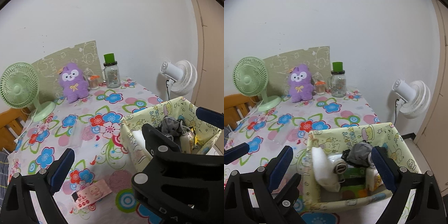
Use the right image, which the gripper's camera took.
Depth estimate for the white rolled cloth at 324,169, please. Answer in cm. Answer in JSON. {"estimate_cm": 15.4}
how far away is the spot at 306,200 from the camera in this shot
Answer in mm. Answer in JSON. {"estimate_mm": 102}
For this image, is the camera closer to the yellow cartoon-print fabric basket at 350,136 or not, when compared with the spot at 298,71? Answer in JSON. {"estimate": true}
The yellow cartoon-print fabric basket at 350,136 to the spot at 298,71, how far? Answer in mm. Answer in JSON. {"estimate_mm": 503}
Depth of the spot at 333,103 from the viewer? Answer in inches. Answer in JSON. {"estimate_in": 20.3}
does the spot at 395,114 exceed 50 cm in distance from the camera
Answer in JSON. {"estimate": true}
